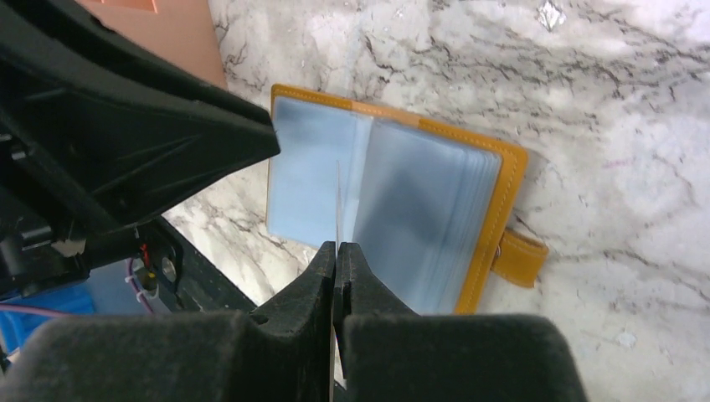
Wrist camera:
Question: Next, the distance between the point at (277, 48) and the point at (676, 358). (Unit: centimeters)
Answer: Close to 26.6 cm.

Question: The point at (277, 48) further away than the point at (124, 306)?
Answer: No

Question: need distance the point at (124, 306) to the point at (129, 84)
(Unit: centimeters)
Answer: 56.0 cm

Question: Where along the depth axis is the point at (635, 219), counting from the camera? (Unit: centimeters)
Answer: 14.4 cm from the camera.

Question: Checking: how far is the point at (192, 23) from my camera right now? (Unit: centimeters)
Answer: Somewhere near 26.6 cm.

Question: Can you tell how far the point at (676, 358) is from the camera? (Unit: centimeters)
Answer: Roughly 14.7 cm.

